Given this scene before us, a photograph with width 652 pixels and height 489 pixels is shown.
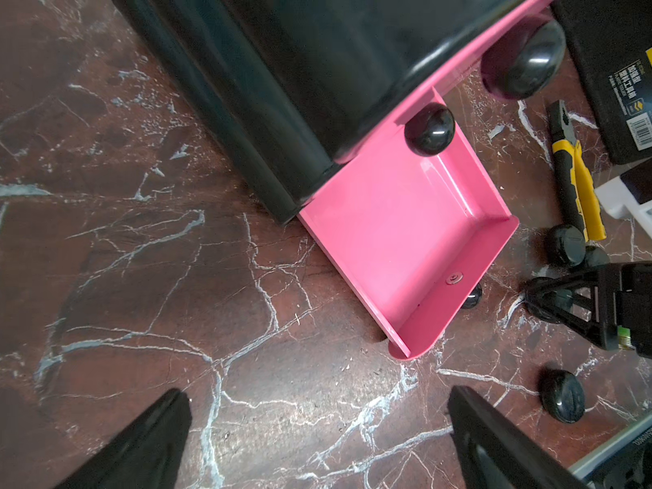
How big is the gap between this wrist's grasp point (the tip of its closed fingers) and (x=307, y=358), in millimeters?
137

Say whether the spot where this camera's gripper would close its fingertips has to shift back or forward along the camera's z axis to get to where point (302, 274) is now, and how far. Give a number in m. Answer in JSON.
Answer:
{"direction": "forward", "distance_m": 0.139}

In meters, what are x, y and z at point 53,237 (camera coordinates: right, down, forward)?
(-0.184, -0.005, 0.179)

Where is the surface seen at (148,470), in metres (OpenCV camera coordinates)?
(-0.049, 0.058, 0.075)

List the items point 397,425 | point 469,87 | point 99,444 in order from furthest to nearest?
1. point 469,87
2. point 397,425
3. point 99,444

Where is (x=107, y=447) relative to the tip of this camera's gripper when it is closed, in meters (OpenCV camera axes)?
(-0.051, -0.004, -0.030)

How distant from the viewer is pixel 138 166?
202mm

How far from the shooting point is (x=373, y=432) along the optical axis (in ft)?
0.78

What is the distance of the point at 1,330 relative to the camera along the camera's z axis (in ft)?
0.54

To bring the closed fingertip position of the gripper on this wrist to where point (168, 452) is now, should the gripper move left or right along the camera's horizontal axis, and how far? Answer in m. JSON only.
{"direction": "left", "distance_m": 0.045}

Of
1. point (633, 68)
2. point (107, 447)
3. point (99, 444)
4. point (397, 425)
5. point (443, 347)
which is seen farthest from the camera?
point (633, 68)

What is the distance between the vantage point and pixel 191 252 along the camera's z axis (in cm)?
20.7

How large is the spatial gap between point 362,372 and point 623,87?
48.9 cm

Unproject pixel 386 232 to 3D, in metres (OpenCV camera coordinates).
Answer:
(0.055, -0.010, 0.255)

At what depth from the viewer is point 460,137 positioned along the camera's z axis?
0.26 meters

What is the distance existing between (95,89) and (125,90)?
1.9 centimetres

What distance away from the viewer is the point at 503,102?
350mm

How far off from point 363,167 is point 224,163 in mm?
122

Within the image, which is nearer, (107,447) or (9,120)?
(107,447)

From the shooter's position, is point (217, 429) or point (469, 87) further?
point (469, 87)

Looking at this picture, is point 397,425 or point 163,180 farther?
point 397,425

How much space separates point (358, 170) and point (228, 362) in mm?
185

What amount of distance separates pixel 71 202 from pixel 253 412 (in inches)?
7.56

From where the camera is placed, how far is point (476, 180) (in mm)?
273

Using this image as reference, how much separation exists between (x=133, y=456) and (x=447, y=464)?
28.7 cm

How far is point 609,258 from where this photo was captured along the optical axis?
381mm

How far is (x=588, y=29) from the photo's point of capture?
38.3 centimetres
